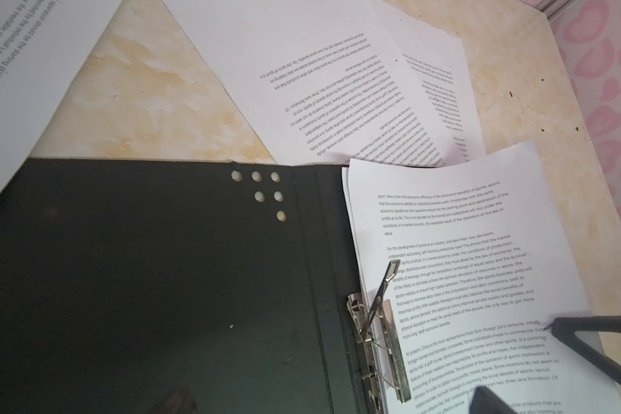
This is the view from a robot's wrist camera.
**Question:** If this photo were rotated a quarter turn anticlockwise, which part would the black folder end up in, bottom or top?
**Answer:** Bottom

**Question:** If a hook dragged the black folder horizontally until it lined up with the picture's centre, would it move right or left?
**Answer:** Right

